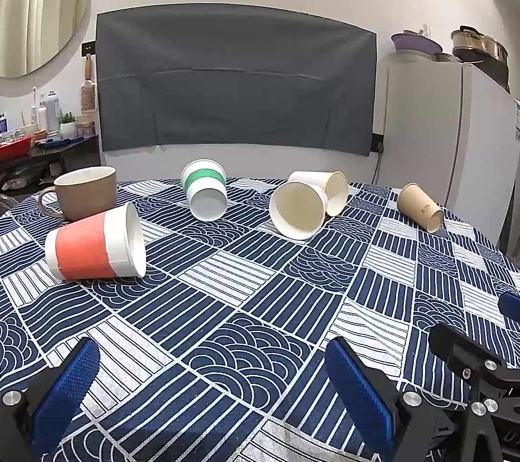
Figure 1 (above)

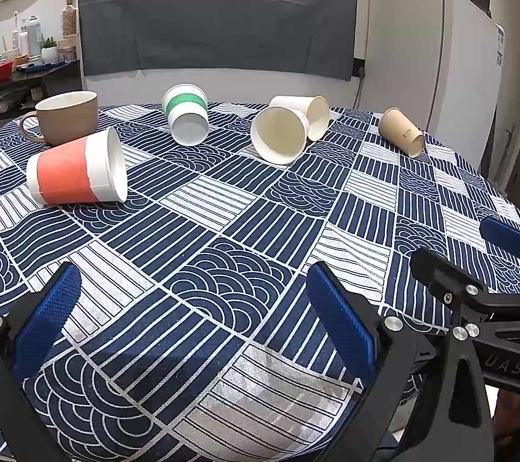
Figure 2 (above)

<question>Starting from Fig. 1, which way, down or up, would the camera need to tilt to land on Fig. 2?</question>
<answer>down</answer>
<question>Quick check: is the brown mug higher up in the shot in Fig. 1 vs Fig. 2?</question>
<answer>no</answer>
